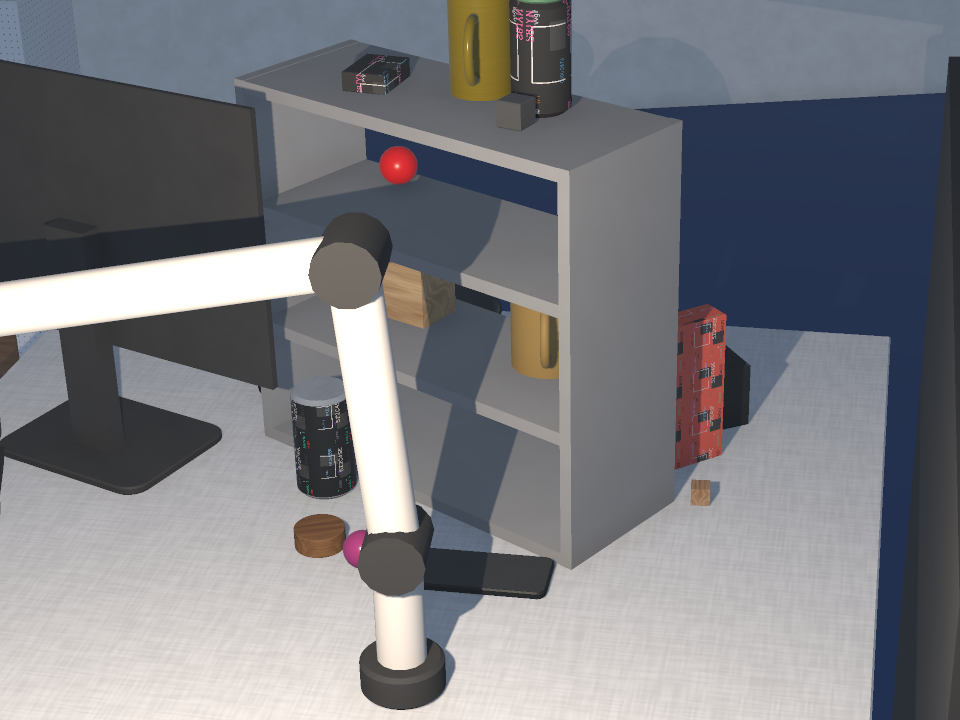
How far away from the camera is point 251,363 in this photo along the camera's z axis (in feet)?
6.633

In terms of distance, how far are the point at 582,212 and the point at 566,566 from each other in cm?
38.5

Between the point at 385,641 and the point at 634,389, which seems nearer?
the point at 385,641

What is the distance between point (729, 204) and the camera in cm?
474.2

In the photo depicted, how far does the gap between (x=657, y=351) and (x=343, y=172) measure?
0.447m

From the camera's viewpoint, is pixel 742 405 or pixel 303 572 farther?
pixel 742 405

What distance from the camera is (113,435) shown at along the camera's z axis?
7.095 ft

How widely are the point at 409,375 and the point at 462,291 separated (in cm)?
45.9

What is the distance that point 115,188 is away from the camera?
6.653 ft

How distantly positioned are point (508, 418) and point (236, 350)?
0.315 metres

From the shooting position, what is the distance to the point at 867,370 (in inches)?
91.49

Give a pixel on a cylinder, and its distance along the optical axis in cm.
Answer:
(319, 535), 197.0 cm

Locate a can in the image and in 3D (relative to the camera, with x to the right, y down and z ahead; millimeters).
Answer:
[322,438], at (-169, 84, 2040)

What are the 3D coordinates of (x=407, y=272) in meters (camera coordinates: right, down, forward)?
(-0.080, -0.096, 2.087)

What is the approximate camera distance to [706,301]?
13.866ft

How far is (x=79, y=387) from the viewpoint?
2.148m

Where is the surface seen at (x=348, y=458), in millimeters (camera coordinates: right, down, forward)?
(-143, 107, 2068)

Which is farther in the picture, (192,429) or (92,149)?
(192,429)

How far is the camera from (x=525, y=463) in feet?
6.923
